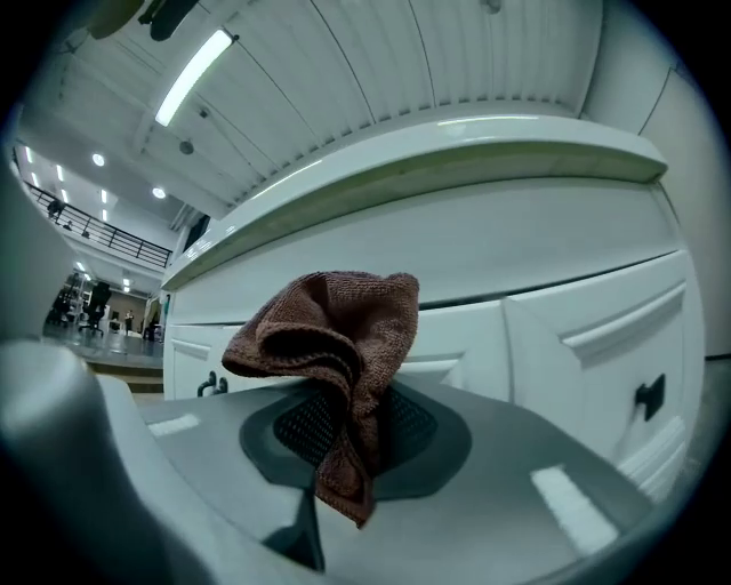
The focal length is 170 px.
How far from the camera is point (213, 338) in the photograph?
0.639ft

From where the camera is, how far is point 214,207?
233.6cm

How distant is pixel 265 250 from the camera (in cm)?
18.6

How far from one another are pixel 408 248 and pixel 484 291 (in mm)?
62

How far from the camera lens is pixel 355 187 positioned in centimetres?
12.6

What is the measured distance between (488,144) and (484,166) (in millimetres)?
17

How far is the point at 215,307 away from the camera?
206mm

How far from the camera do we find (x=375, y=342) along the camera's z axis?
3.26 inches

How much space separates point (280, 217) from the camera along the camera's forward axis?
0.493 ft

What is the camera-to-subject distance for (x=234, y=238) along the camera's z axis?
0.563 feet

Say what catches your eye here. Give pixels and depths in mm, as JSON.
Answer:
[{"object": "cloth", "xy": [334, 343], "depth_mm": 77}]

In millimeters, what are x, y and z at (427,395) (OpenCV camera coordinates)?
(28, 49, 67)

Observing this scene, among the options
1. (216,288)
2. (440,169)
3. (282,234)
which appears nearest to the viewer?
(440,169)

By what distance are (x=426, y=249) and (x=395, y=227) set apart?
0.104 ft

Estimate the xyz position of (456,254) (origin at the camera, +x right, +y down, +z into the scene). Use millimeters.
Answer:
(65, -23, 113)

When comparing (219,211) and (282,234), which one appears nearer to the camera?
(282,234)

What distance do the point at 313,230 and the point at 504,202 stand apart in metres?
0.172

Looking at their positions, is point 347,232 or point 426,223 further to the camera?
point 347,232
